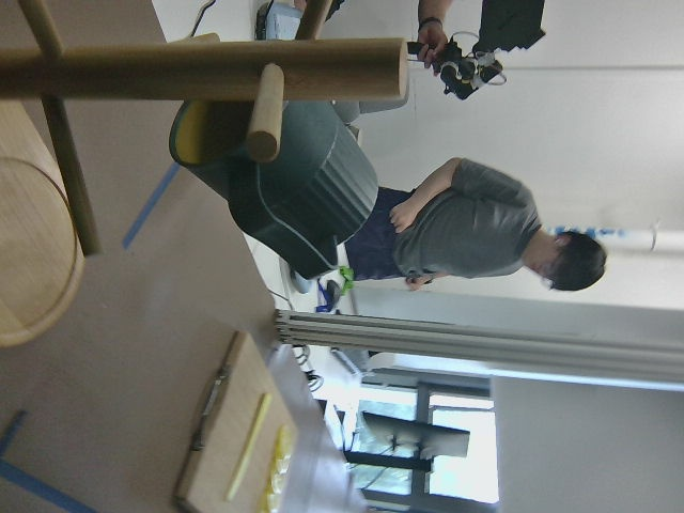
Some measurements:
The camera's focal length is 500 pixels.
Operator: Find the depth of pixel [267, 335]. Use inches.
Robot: 32.8 in, roughly.
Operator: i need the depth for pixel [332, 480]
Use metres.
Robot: Looks like 1.283 m.
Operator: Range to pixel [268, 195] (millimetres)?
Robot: Estimated at 255 mm.
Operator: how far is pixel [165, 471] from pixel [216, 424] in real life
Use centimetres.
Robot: That's roughly 9.5 cm.
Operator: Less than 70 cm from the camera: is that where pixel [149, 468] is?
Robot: Yes
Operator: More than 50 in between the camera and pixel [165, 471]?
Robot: No
